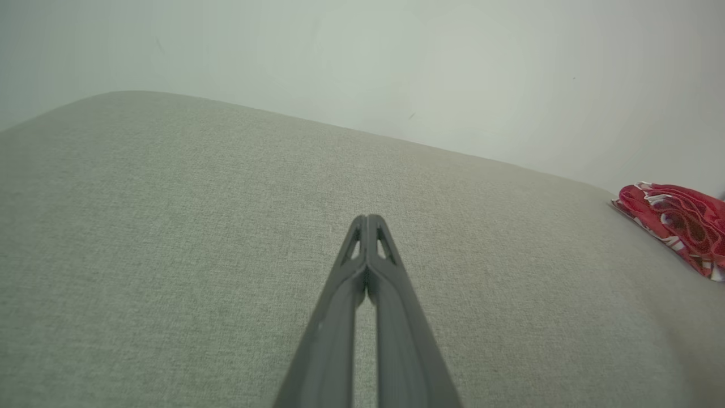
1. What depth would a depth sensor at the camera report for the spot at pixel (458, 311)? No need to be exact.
roughly 21 cm
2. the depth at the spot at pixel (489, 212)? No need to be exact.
roughly 32 cm
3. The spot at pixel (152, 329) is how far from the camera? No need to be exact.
roughly 15 cm
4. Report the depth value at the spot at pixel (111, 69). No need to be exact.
roughly 57 cm
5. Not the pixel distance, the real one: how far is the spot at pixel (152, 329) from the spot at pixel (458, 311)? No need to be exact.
roughly 20 cm
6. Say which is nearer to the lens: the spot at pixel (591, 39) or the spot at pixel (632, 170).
the spot at pixel (591, 39)
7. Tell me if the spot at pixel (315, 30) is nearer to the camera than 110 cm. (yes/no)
yes
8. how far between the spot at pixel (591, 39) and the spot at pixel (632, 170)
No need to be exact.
roughly 47 cm
